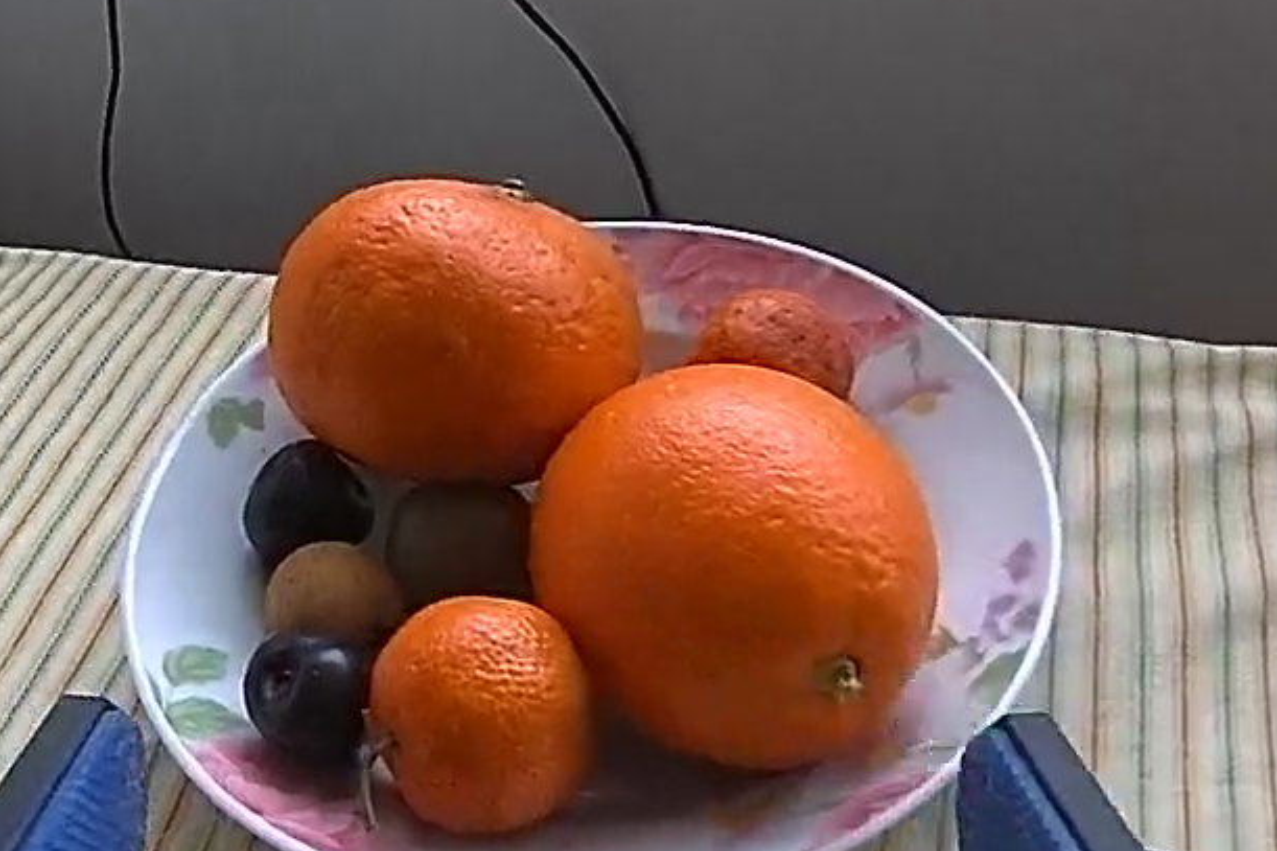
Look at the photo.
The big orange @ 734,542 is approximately 67 mm in width.
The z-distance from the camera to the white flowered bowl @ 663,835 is 193 mm.
